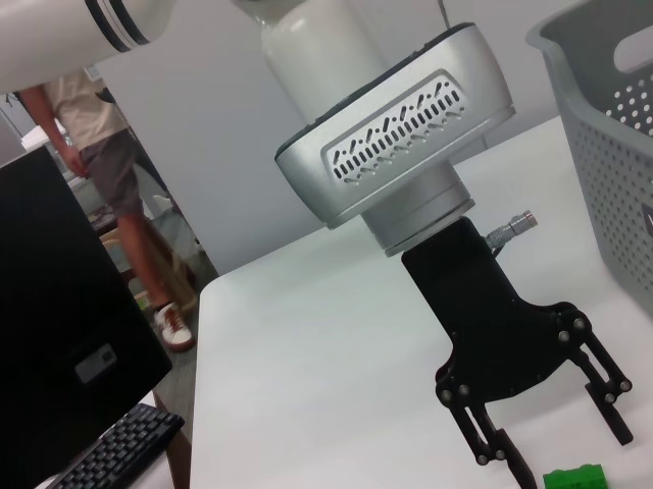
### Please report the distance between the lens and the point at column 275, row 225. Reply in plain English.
Roughly 804 mm.

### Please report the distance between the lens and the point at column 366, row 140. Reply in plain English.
Roughly 288 mm.

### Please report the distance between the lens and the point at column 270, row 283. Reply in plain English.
Roughly 703 mm.

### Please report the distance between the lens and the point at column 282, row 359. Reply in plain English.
Roughly 568 mm.

